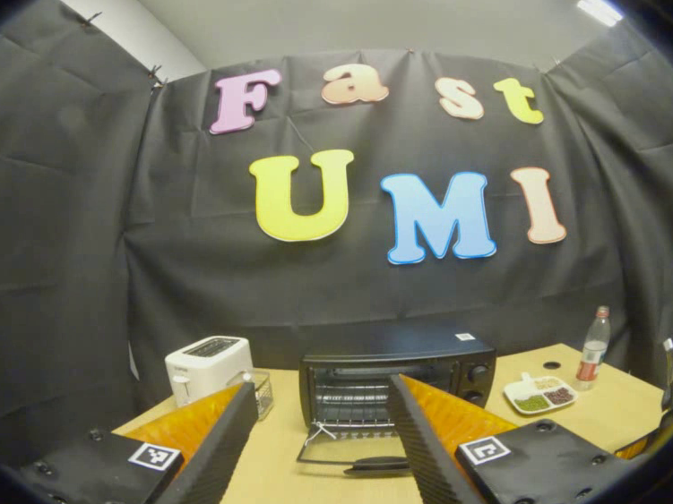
### How far off is point (200,69) from whoever took this picture?
Options: 0.938 m | 2.015 m | 0.436 m
2.015 m

### What's the distance to point (279,141) from the camera position?
Options: 0.974 m | 0.457 m | 0.667 m
0.974 m

### For the log: distance between point (489,216) and point (515,287)?
Options: 1.155 m | 0.289 m | 0.578 m | 2.308 m
0.289 m

### Looking at this photo, is point (395,285) or point (318,61) farther from where the picture was taken?
Options: point (318,61) | point (395,285)
point (318,61)

